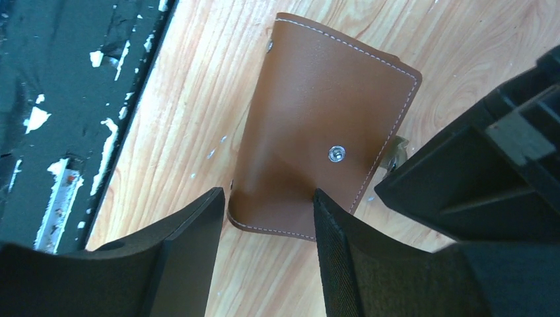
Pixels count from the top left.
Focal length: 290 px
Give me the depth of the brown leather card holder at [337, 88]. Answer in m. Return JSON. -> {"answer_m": 0.135}
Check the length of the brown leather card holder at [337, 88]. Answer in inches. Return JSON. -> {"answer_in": 4.1}
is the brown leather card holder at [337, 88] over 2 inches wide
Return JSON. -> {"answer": true}
